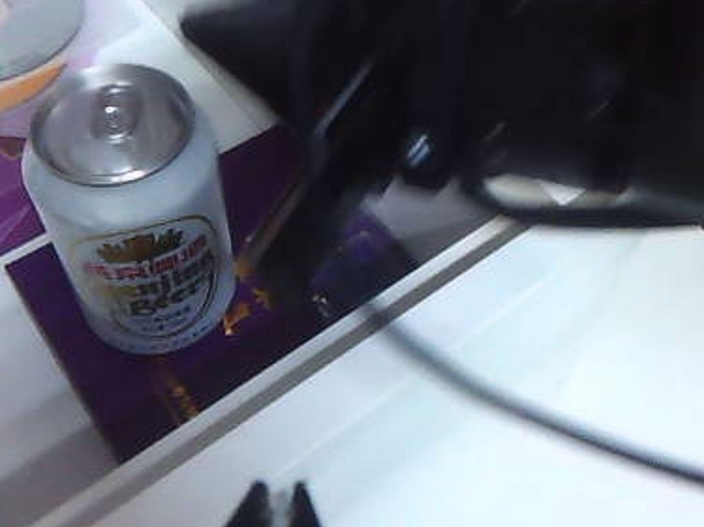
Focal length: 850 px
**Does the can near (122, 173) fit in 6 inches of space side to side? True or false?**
True.

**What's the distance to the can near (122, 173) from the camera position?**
11.2 inches.

